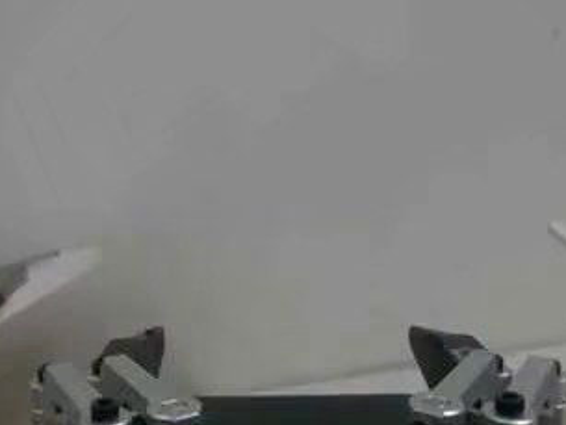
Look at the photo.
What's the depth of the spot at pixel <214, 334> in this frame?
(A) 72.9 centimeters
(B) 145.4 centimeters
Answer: A
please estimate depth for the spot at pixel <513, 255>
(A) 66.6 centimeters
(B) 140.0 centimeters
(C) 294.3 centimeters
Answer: A
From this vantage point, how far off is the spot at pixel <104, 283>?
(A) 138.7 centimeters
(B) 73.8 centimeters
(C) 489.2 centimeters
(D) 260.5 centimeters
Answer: B
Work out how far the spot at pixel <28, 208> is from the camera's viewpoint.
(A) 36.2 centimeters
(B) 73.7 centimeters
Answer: B
